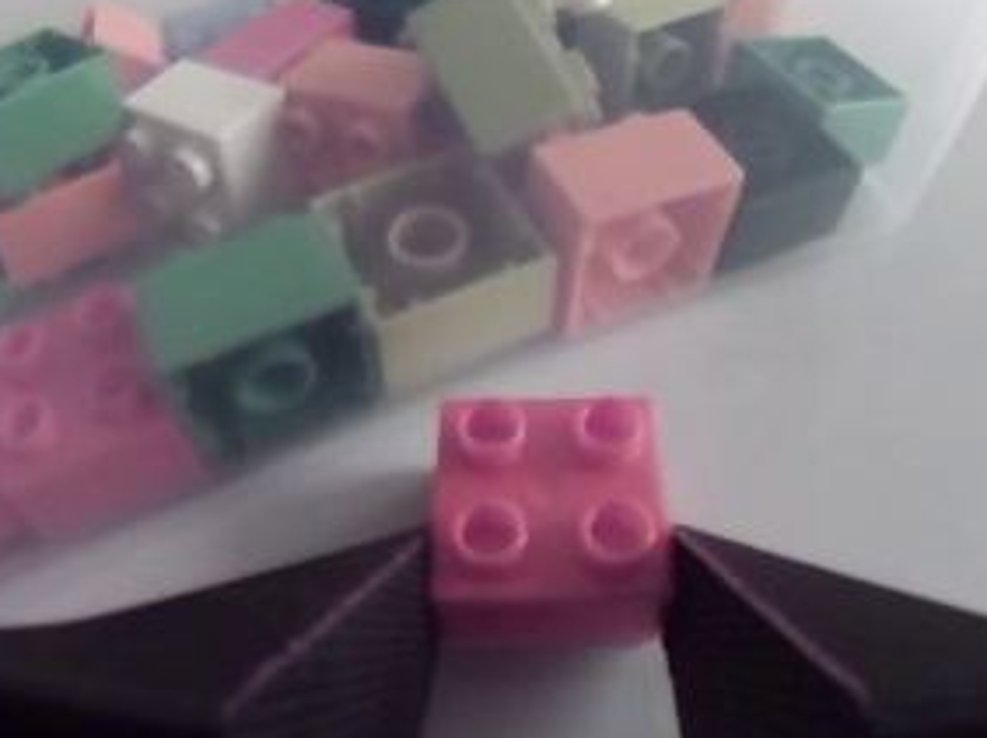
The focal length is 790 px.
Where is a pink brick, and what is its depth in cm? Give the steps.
Location: (554, 505)
Edge pixels: (549, 400), (549, 645)
Apparent size = 645 - 400 = 245 px
Actual size ≈ 3.4 cm
Distance from the camera = focal length * actual size / apparent size = 790 * 3.4 / 245 = 11.0 cm
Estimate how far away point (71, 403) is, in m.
0.098
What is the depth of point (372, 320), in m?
0.116
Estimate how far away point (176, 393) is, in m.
0.106
